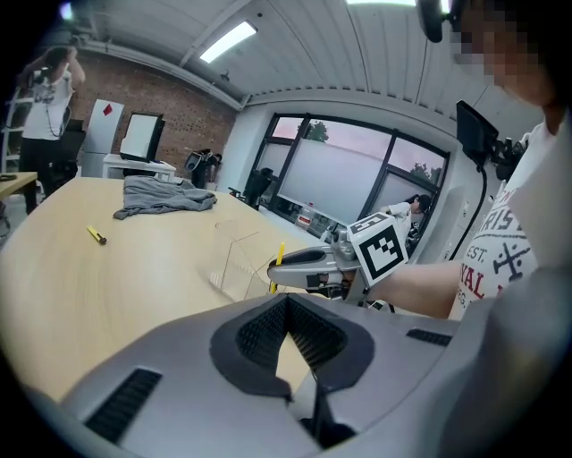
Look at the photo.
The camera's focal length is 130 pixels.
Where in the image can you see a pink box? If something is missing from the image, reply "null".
null
box visible? (yes/no)
yes
